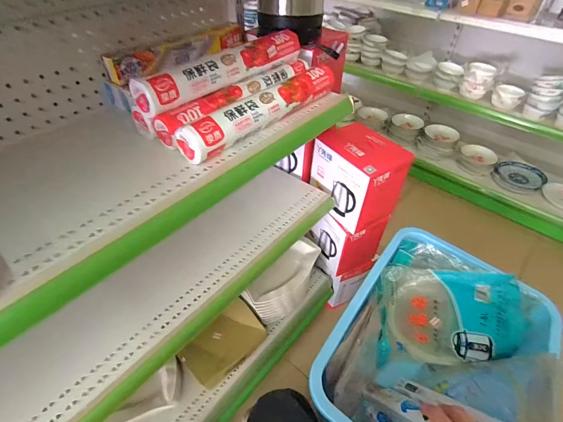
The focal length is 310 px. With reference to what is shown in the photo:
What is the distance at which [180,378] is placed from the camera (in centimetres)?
84.1

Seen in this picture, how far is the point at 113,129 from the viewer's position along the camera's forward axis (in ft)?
2.19

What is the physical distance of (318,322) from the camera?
1114 mm

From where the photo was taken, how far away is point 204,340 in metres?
0.90

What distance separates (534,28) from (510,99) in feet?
0.86

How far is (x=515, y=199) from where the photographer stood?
1537 mm

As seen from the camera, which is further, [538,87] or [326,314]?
[538,87]

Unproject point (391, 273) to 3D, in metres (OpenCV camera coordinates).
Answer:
(0.263, 0.151, 0.747)

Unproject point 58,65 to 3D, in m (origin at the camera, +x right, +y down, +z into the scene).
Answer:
(-0.388, -0.253, 0.541)

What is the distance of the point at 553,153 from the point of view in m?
1.67

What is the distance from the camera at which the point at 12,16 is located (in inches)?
18.45

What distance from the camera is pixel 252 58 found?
0.57 metres

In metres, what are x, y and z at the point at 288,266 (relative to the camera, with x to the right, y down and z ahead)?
(0.020, 0.169, 0.941)

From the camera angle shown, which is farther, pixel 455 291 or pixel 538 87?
pixel 538 87

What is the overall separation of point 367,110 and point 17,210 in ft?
5.61

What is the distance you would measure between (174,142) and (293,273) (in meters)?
0.58

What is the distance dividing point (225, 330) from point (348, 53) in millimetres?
1546

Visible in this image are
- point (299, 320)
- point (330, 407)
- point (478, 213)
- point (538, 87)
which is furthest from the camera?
point (478, 213)

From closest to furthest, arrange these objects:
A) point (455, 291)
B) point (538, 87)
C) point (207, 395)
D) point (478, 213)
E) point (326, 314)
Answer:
point (455, 291), point (207, 395), point (326, 314), point (538, 87), point (478, 213)

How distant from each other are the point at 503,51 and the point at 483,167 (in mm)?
713

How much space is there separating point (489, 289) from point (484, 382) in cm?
19.2

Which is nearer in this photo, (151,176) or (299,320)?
(151,176)

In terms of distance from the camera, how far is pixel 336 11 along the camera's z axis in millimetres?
1888
